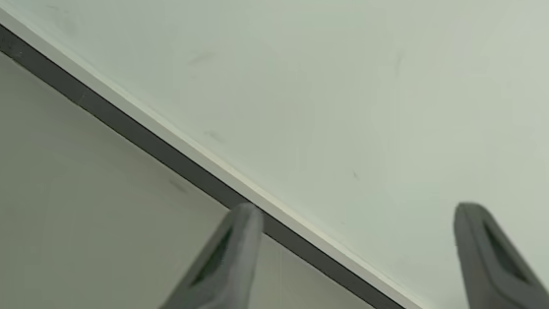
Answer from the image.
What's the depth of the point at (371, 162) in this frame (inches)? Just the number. 28.4
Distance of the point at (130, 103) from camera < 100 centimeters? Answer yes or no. yes
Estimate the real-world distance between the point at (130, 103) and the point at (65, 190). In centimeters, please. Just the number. 16.0
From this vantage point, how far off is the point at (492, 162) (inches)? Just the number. 26.4
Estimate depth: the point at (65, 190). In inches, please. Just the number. 26.6
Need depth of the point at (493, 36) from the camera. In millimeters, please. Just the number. 586
